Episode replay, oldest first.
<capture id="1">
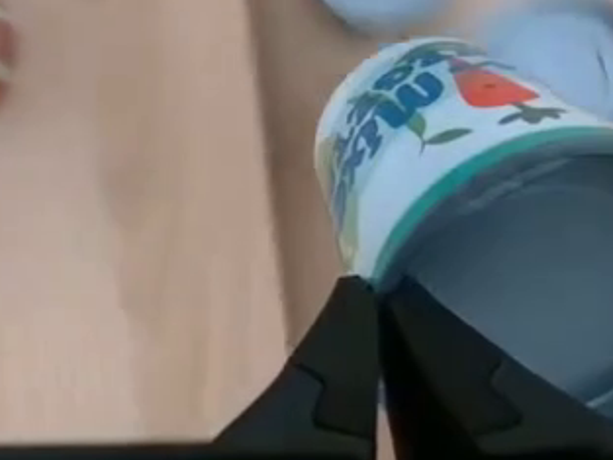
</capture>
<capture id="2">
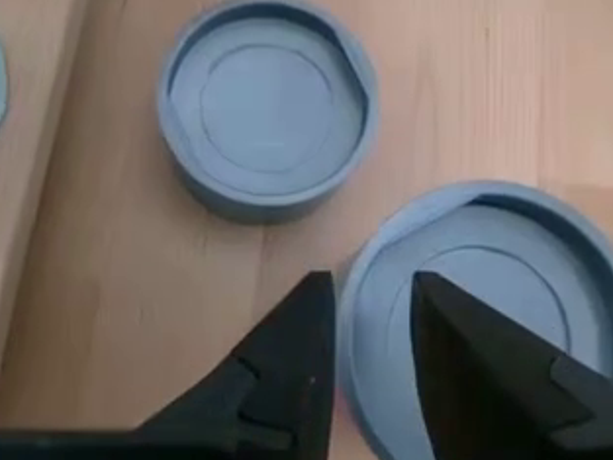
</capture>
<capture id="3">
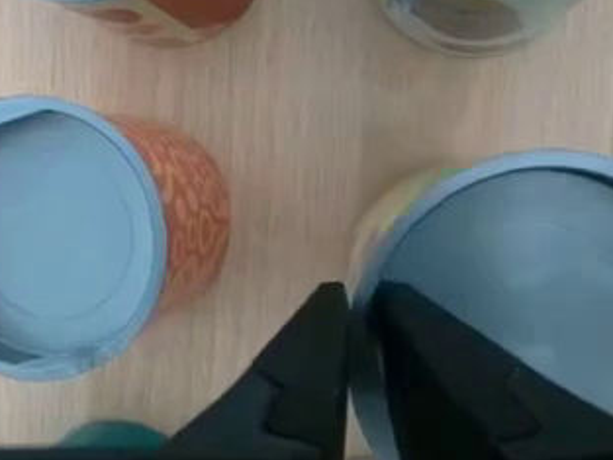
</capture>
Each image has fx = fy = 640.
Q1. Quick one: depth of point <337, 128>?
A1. 18.5 centimeters.

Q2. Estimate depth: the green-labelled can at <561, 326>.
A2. 10.4 centimeters.

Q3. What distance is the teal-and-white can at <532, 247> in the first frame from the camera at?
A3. 10.9 centimeters.

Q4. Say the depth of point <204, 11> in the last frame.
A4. 16.6 centimeters.

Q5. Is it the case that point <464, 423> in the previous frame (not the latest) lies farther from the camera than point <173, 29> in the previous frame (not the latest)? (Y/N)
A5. N.

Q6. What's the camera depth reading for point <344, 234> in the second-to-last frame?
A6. 20.7 centimeters.

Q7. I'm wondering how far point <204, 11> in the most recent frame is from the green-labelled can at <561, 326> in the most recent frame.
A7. 11.9 centimeters.

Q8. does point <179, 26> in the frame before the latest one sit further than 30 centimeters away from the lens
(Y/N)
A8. N.

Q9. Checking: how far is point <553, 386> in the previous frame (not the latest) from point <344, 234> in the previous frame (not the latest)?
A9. 14.1 centimeters.

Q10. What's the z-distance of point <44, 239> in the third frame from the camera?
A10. 14.3 centimeters.

